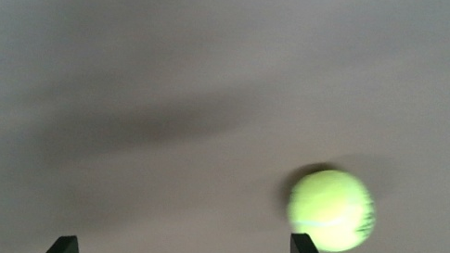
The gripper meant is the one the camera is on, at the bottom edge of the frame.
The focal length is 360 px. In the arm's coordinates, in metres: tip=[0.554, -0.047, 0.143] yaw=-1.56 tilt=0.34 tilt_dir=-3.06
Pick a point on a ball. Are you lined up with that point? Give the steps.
Ball: pixel (331, 204)
Where the gripper would land: (189, 103)
Error right in the image ≈ 0.114 m
Error up in the image ≈ -0.072 m
Image right, in the arm's axes = (cos(yaw), sin(yaw)) = (cos(-1.56), sin(-1.56)) = (0.011, -1.000)
Image up, in the arm's axes = (-sin(yaw), cos(yaw)) = (1.000, 0.011)
Move = error right · image right + error up · image up = 0.114 · (0.011, -1.000) + (-0.072) · (1.000, 0.011) = (-0.071, -0.115) m
New position = tip + move = (0.554, -0.047) + (-0.071, -0.115) = (0.483, -0.162) m
Length of the move = √((-0.071)² + (-0.115)²) = 0.135 m
Lined up (within 0.02 m)? 0.135 ≥ 0.02, so no
